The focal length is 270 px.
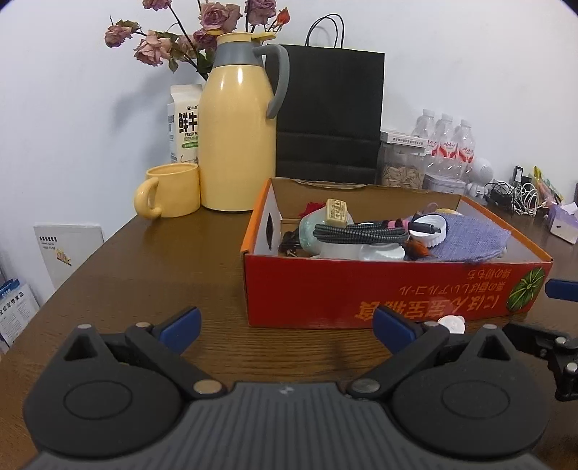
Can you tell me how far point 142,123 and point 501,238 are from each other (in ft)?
2.64

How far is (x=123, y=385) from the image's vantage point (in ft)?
0.17

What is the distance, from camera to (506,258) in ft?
0.88

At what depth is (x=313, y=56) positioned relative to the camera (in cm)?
47.1

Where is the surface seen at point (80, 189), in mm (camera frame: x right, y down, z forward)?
(-691, -175, 694)

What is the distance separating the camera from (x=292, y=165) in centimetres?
56.6

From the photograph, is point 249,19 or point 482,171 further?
point 482,171

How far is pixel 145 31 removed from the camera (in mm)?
493

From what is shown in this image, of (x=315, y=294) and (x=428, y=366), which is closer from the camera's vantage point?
(x=428, y=366)

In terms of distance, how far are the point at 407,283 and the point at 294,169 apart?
0.43 m

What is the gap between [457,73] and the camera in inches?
21.05

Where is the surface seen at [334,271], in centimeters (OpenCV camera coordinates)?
(3.3, 2.1, 18.6)

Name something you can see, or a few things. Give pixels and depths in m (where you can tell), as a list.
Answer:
- red cardboard box [361,289]: 0.194 m
- small white cap [452,324]
- yellow mug [173,190]: 0.410 m
- yellow thermos jug [238,145]: 0.407 m
- black paper bag [329,116]: 0.522 m
- purple cloth [470,239]: 0.226 m

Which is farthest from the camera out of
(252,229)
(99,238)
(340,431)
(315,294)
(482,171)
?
(99,238)

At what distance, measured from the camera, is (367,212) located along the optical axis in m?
0.41

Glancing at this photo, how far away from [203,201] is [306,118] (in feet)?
0.90

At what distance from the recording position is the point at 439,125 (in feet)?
1.96

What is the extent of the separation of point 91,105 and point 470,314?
982mm
